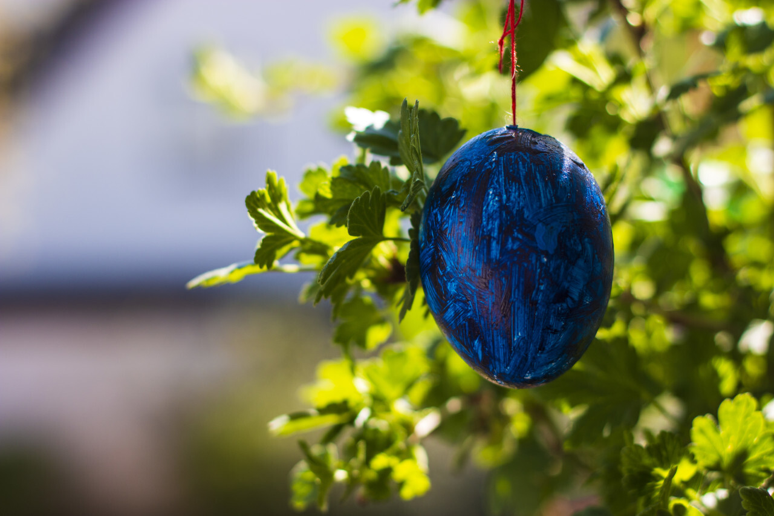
Q: Ranking the spot at pixel (595,412) and the decorated easter egg at pixel (517,256) by distance from the camera, which comes out farther?
A: the spot at pixel (595,412)
Q: How far off is the spot at pixel (472,259) from whoever took this picture?
A: 196 mm
Q: Measure the spot at pixel (472,259) to the decorated easter egg at pixel (517,256), straight line.
A: 10 mm
Q: So how far away from us is the spot at pixel (331,235) in this picture?
A: 221 mm
Q: The spot at pixel (728,438) — depth?
A: 209 mm
Q: What's the as-the-crow-flies distance from the spot at pixel (331,235) to the spot at pixel (595,412)?
A: 88 mm
